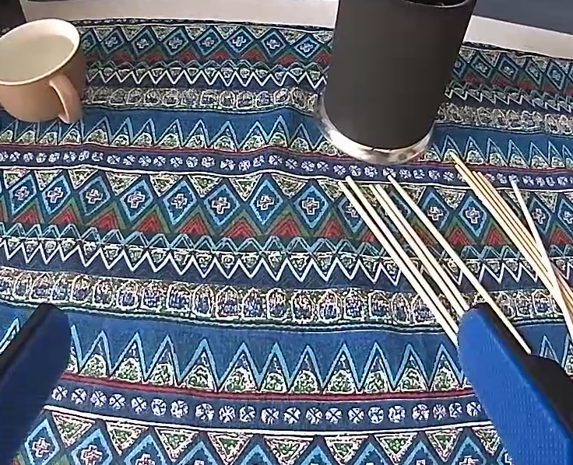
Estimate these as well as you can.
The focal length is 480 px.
Point [404, 325] appears at a camera distance of 34.8 centimetres.
distance from point [534, 181] to point [371, 106] is roughly 19.0 centimetres
Relative to the camera, point [177, 439] sits at a depth of 29.2 centimetres.
